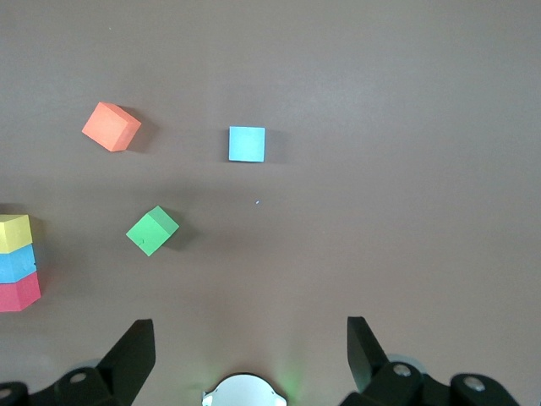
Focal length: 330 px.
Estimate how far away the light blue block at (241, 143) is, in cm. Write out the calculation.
Actual size ≈ 6.0 cm
Edges: (229, 143), (263, 144)
Size in the image = sqrt((263 - 229)^2 + (144 - 143)^2) = 34 px
Distance = focal length * actual size / size in the image = 330 * 6.0 / 34 = 58.2 cm
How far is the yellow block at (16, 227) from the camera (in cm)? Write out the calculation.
Actual size ≈ 6.6 cm
Edges: (16, 215), (16, 249)
Size in the image = 249 - 215 = 34 px
Distance = focal length * actual size / size in the image = 330 * 6.6 / 34 = 64.1 cm
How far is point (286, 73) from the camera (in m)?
0.599
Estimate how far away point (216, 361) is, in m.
0.723
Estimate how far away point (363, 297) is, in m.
0.691
